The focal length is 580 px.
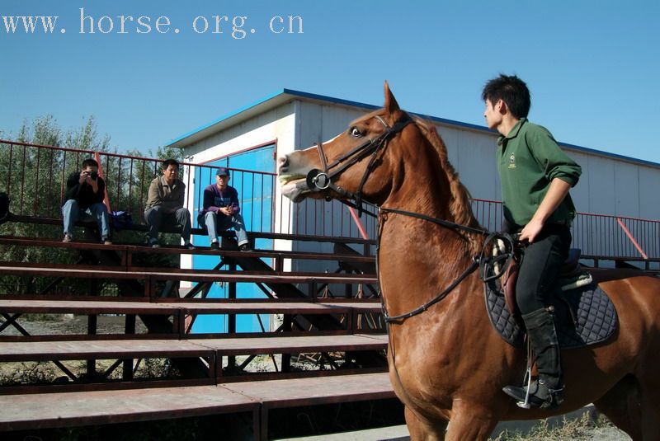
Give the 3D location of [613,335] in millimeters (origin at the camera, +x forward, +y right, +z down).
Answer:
(3482, 1715, 694)

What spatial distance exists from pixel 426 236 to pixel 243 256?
5.58 metres

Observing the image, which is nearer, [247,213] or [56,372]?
[56,372]

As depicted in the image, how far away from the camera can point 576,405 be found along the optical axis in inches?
138

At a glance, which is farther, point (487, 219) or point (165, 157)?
point (165, 157)

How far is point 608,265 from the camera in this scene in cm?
1689

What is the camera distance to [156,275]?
6.92 meters

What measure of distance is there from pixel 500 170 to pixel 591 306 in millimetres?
988

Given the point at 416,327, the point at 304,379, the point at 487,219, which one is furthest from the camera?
the point at 487,219

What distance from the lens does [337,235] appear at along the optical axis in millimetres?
12547

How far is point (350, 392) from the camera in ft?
17.4

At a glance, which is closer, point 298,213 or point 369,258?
point 369,258

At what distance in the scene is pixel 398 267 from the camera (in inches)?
132

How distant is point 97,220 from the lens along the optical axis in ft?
25.5

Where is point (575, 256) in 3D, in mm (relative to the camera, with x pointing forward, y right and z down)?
(3604, 1537, 227)

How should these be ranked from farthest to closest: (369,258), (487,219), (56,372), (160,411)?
1. (487,219)
2. (369,258)
3. (56,372)
4. (160,411)

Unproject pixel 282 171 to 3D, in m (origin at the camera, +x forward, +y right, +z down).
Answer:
(3.50, -0.29, -0.30)

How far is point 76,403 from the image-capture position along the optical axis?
4.41 meters

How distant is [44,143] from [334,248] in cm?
1754

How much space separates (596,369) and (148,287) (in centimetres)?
513

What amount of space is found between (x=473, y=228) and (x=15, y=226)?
20157 mm

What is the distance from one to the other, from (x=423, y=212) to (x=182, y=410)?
2.44 metres

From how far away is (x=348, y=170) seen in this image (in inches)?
136
